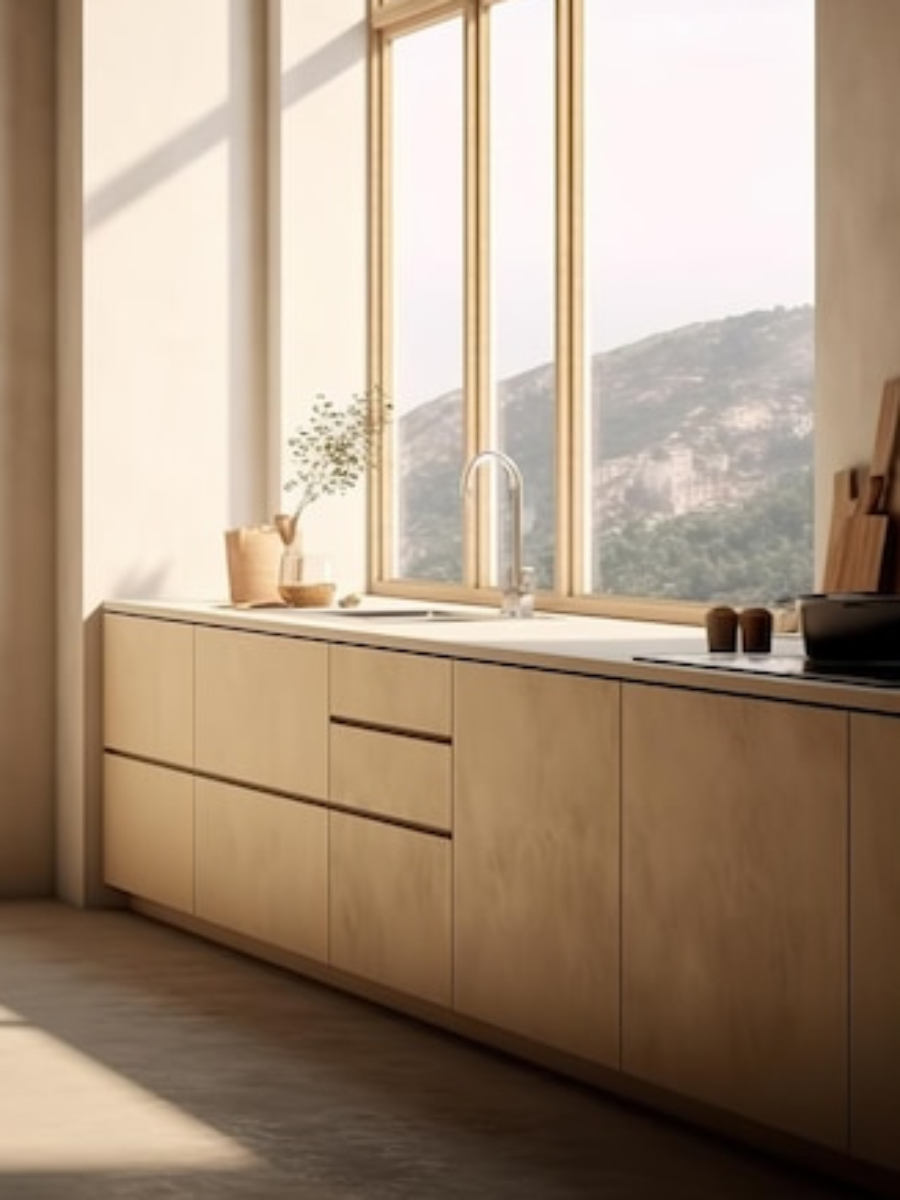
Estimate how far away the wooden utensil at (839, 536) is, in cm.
510.4
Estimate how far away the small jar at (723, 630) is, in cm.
497.3
